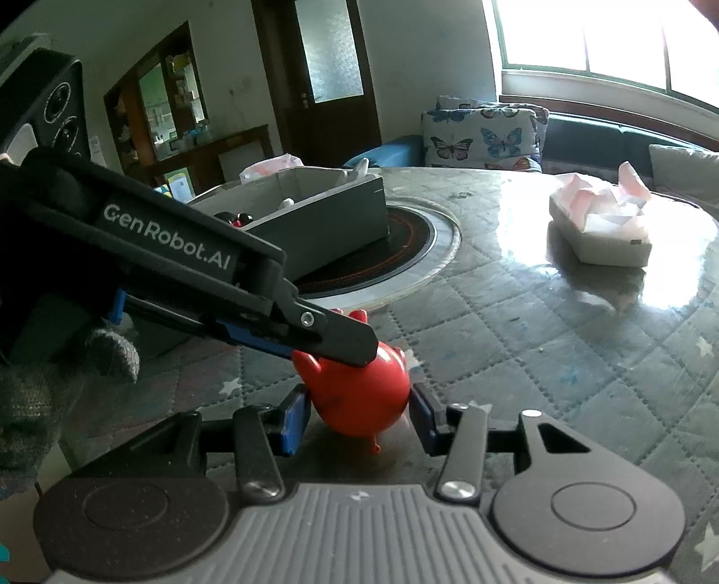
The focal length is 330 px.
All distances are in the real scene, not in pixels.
**What's the straight distance from the point at column 237, row 338 over to the point at column 366, row 135? No need to be exact. Answer in a sentence.**
From the point at column 237, row 338 to the point at column 366, row 135 it is 2.40 m.

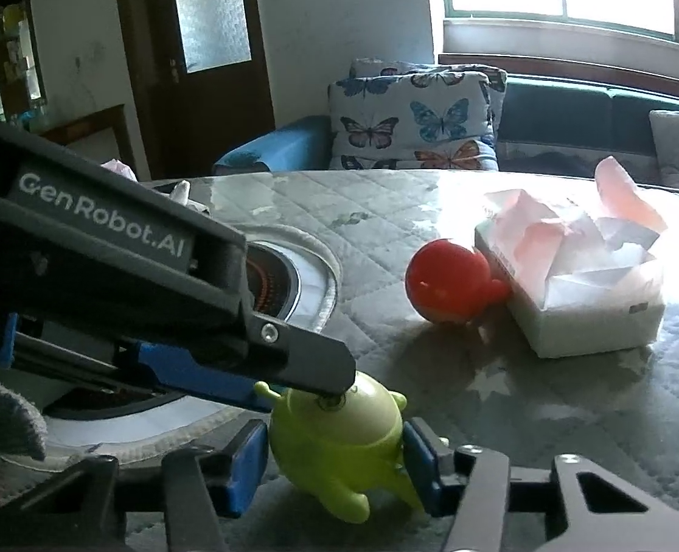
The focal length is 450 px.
**What's the straight distance from the point at column 598, row 73 over to the point at column 64, row 280? No need to be exact. Answer in a sentence.**
From the point at column 598, row 73 to the point at column 64, row 280 it is 2.28 m.

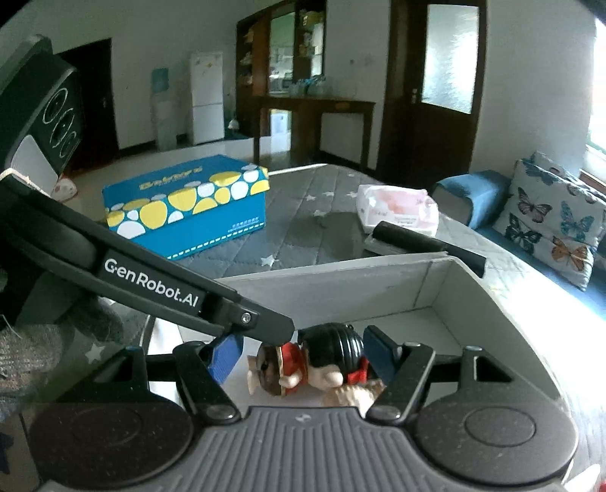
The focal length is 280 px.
**What's the straight distance from the point at column 208, row 77 over to the point at column 244, row 93? No need to be exact. Answer in a sentence.**
From the point at column 208, row 77 to the point at column 244, row 93 it is 0.66 m.

